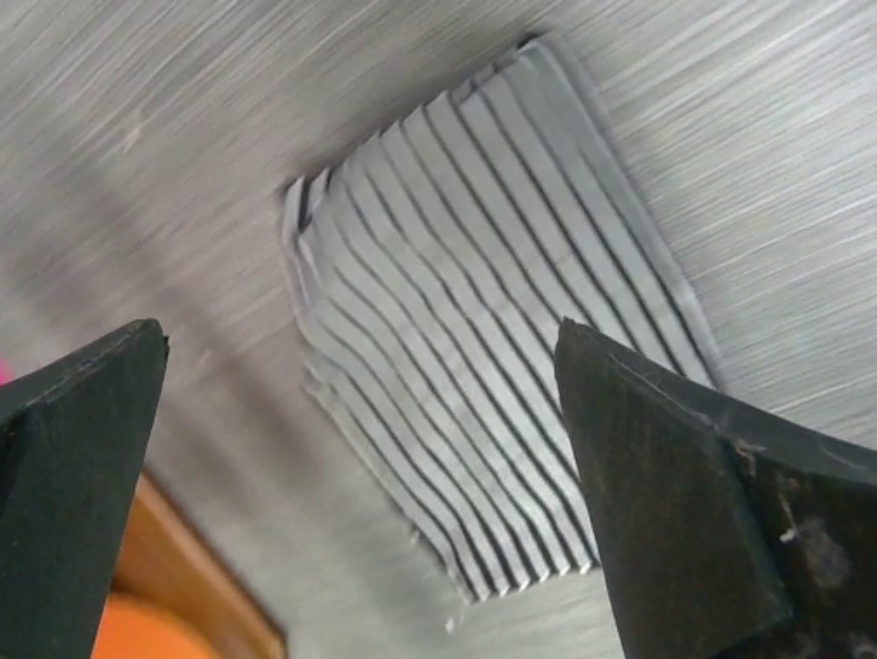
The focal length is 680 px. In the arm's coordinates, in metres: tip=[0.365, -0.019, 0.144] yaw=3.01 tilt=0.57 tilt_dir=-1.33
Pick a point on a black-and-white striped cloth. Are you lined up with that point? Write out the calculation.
Black-and-white striped cloth: pixel (482, 222)
Spot straight below the gripper: (438, 188)
Gap right in the image ≈ 0.018 m
Gap up in the image ≈ -0.014 m
Image right, in the arm's axes = (cos(yaw), sin(yaw)) = (cos(3.01), sin(3.01)) = (-0.991, 0.131)
Image up, in the arm's axes = (-sin(yaw), cos(yaw)) = (-0.131, -0.991)
Move = gap right × image right + gap up × image up = 0.018 × (-0.991, 0.131) + (-0.014) × (-0.131, -0.991) = (-0.016, 0.016) m
Target = tip + move = (0.365, -0.019) + (-0.016, 0.016) = (0.349, -0.003) m
Length of the move = √((-0.016)² + 0.016²) = 0.023 m
Lined up (within 0.02 m)? 0.023 ≥ 0.02, so no
